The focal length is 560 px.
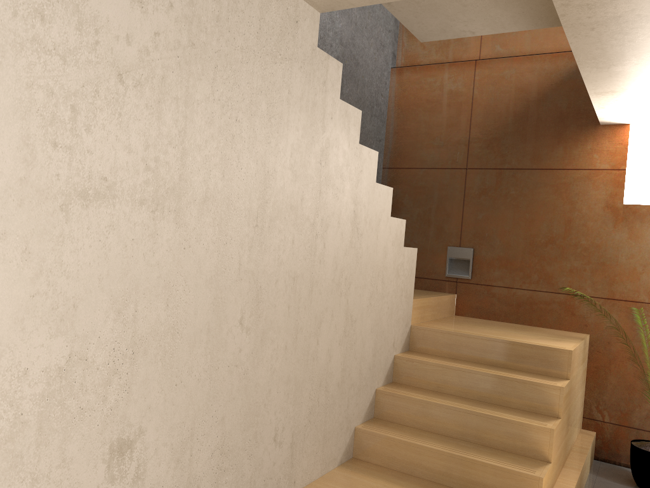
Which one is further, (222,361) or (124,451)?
(222,361)

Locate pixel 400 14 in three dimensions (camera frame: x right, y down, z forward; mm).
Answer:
(448, -1352, 3325)

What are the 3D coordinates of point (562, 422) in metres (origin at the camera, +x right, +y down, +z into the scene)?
(1.38, 1.04, 3.26)

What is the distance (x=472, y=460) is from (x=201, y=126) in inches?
85.9

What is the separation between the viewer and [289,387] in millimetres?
2674

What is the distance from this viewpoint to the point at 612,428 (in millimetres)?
4174

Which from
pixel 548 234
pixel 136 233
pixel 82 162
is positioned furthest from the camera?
pixel 548 234

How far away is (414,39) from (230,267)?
3.78 metres

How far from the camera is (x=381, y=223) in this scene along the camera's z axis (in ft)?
11.2

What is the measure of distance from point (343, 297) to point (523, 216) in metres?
2.18

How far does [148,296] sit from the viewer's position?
189 cm

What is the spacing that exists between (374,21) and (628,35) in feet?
8.62

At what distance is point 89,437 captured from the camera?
68.0 inches

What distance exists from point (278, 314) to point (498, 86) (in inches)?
125

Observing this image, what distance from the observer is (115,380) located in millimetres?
1796

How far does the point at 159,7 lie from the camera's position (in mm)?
1836

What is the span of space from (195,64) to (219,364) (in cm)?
114

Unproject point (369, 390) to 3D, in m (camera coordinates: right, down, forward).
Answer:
(0.27, 0.90, 3.45)

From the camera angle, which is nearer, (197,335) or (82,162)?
(82,162)

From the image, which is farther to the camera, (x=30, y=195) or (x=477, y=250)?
(x=477, y=250)

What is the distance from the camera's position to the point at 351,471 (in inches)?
122

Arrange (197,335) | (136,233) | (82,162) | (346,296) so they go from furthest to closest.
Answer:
(346,296)
(197,335)
(136,233)
(82,162)

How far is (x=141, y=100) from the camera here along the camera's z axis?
5.91 feet
